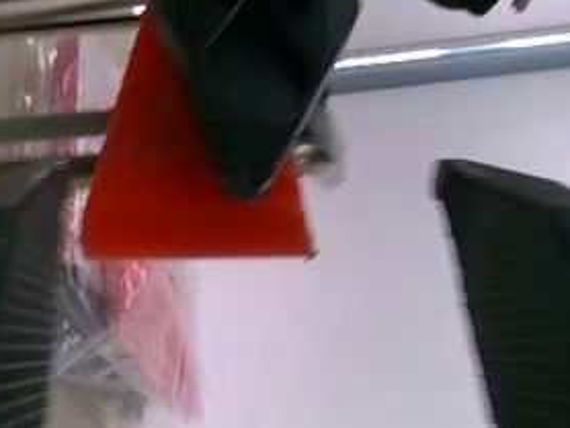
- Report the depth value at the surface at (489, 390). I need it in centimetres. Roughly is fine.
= 10
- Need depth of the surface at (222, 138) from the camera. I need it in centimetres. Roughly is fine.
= 10
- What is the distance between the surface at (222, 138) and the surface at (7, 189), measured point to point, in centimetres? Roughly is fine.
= 3
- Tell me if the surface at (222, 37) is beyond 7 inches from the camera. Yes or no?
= No.
